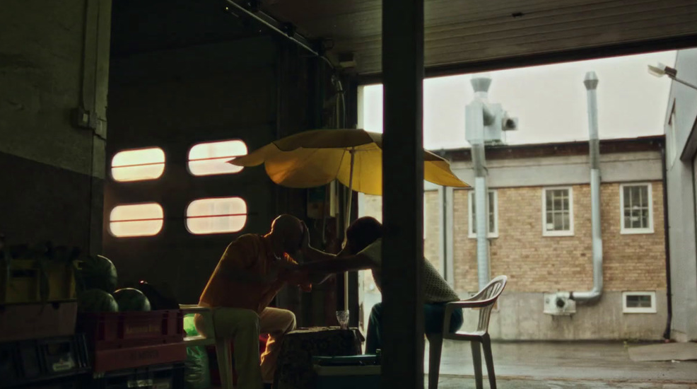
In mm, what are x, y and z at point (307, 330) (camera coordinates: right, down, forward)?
(-331, 1095, 5730)

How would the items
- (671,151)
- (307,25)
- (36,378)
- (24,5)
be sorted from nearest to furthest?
(36,378) → (24,5) → (307,25) → (671,151)

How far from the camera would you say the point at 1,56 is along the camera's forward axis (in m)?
4.01

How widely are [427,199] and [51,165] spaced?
16.8 metres

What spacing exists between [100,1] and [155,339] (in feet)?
7.44

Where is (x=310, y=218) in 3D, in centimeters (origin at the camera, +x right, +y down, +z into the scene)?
(-43, 29, 830)

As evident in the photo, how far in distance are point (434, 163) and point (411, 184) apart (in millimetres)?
3799

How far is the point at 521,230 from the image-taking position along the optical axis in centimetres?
1971

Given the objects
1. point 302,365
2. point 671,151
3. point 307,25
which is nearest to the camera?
point 302,365

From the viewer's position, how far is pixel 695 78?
47.1 ft

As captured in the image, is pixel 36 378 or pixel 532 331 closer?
pixel 36 378

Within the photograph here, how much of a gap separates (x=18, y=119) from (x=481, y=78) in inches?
692

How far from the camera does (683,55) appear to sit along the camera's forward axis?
16.3 metres

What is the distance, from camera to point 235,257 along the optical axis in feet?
19.1

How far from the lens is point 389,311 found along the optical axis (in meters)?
2.61

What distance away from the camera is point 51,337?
11.0ft

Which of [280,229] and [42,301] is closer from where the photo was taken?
[42,301]

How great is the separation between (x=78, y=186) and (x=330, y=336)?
231 cm

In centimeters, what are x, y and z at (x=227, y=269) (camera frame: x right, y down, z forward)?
(-97, 60, 577)

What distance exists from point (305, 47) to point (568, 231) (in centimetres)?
1306

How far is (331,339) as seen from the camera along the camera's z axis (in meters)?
5.75

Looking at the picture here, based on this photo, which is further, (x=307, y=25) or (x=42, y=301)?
(x=307, y=25)

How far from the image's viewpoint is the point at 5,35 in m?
4.05
